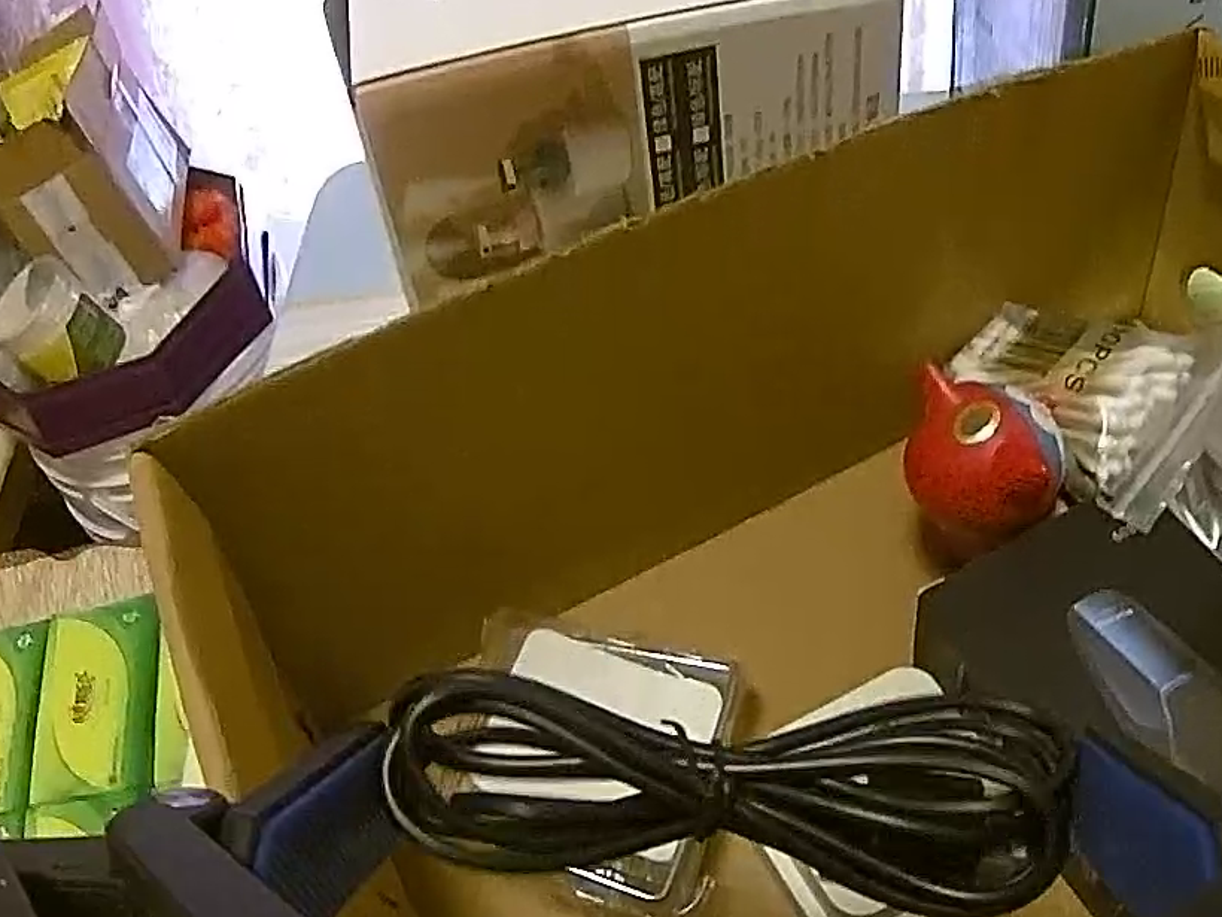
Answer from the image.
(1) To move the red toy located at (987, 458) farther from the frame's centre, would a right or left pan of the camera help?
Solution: Left.
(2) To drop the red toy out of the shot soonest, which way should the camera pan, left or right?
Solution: Left.
